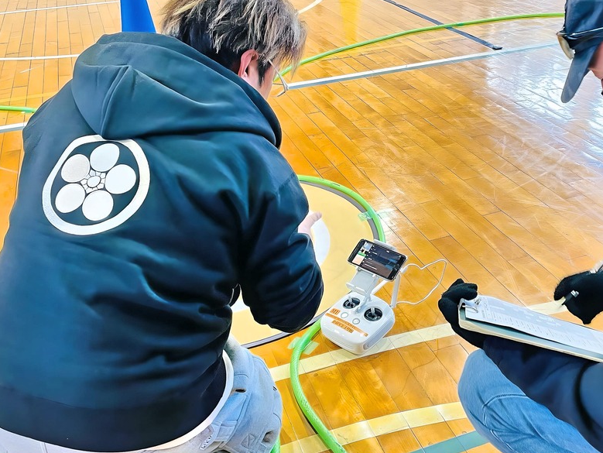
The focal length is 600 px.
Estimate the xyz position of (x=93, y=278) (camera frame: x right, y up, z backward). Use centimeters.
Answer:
(-37, -9, -112)

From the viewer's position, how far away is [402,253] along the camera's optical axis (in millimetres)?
2527

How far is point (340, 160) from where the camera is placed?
135 inches

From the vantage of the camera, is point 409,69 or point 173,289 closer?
point 173,289

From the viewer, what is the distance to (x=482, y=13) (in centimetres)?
572

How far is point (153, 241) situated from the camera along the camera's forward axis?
3.75 feet

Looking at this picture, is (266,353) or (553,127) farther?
(553,127)

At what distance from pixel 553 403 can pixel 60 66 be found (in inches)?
197

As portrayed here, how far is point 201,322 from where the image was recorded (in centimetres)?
126

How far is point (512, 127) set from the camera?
3630 millimetres

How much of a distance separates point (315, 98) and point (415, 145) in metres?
1.03

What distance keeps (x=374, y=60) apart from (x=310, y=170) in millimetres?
1927

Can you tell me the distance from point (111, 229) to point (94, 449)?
0.47 m

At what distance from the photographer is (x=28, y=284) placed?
46.5 inches

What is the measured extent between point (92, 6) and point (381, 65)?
3.89 m

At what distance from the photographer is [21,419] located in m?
1.25

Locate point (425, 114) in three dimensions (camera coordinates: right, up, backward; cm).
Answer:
(81, 73, -388)

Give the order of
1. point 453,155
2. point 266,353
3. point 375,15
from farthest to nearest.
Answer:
point 375,15 → point 453,155 → point 266,353

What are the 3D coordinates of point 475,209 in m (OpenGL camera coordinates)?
(0.85, 0.08, -2.90)

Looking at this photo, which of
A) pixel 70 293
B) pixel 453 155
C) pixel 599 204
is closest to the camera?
pixel 70 293

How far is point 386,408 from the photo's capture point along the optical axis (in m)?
1.99

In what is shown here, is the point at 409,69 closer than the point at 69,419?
No

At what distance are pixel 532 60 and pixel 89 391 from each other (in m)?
4.35
